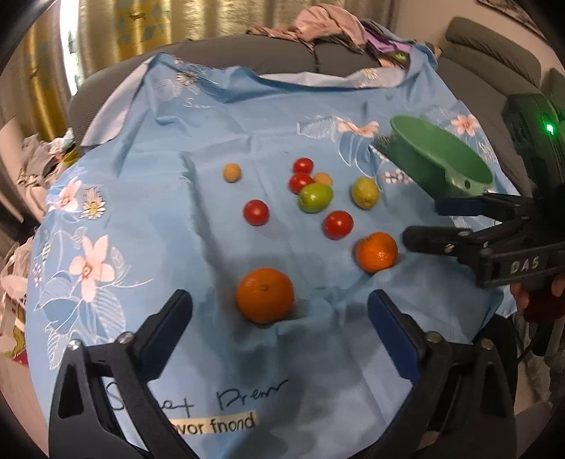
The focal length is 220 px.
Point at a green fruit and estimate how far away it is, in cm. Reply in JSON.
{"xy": [314, 196], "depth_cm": 23.7}
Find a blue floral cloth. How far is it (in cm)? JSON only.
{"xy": [144, 220], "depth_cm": 22.7}
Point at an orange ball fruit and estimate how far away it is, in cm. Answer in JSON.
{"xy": [265, 292], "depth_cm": 15.1}
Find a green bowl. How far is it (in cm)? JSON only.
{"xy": [424, 139], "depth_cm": 33.8}
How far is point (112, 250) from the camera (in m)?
0.20
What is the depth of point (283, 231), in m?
0.24
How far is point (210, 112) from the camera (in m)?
0.39
